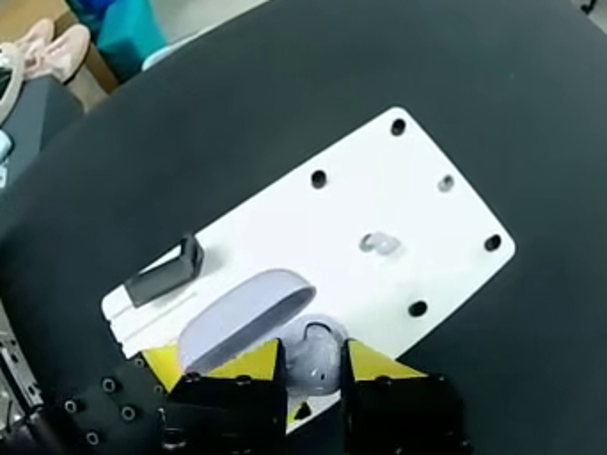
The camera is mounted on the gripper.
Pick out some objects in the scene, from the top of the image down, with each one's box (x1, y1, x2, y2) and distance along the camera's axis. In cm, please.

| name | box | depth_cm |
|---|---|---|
| pink shoe | [12, 18, 55, 78] | 62.8 |
| pink shoe | [27, 25, 91, 82] | 60.1 |
| white plastic board | [101, 108, 515, 357] | 24.3 |

